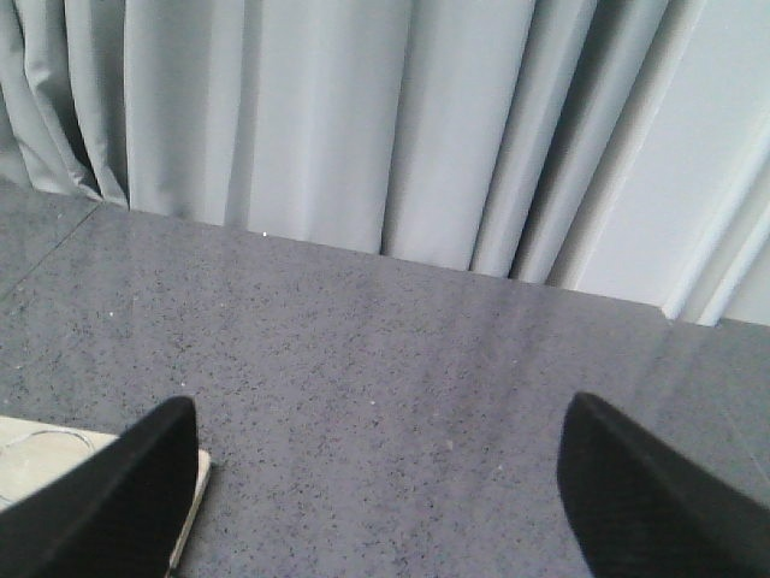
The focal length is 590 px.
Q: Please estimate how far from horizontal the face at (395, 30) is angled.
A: 87°
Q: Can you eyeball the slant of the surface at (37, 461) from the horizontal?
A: 1°
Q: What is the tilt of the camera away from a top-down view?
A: 57°
